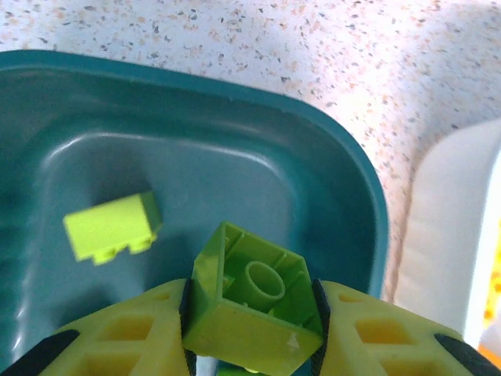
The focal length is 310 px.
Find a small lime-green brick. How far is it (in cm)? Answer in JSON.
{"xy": [102, 230], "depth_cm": 12.5}
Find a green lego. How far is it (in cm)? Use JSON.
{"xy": [254, 319], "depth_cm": 7.1}
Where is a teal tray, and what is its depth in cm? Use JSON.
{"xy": [96, 131], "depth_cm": 14.9}
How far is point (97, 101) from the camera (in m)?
0.12
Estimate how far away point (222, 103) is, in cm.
10.9
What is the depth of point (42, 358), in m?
0.05
